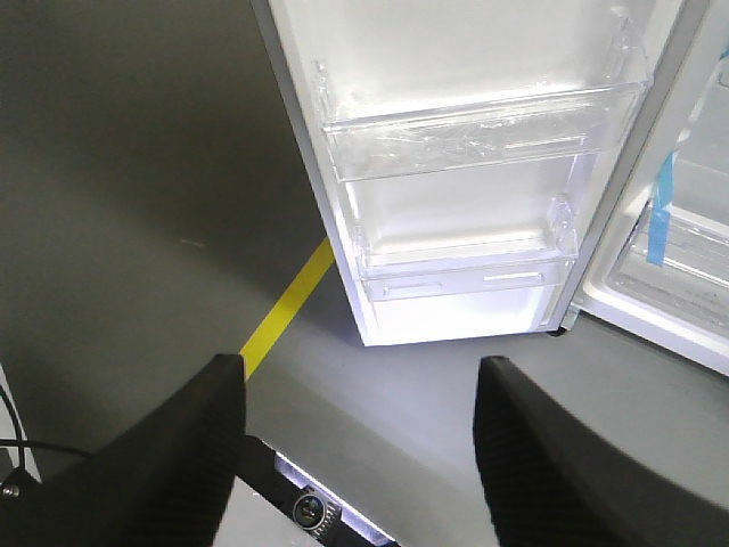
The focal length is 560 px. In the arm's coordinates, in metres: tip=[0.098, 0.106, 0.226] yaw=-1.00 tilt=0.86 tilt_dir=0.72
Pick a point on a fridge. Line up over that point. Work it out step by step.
Fridge: at (517, 158)
Where the gripper would land: (445, 533)
Gap right in the image ≈ 0.093 m
Gap up in the image ≈ 0.295 m
Image right, in the arm's axes = (cos(yaw), sin(yaw)) = (cos(-1.00), sin(-1.00)) = (0.540, -0.841)
Image up, in the arm's axes = (-sin(yaw), cos(yaw)) = (0.841, 0.540)
Move = gap right × image right + gap up × image up = 0.093 × (0.540, -0.841) + 0.295 × (0.841, 0.540) = (0.298, 0.081) m
Target = tip + move = (0.098, 0.106) + (0.298, 0.081) = (0.396, 0.187) m
Length of the move = √(0.298² + 0.081²) = 0.309 m
Lined up already (within 0.02 m)? 0.309 ≥ 0.02, so no
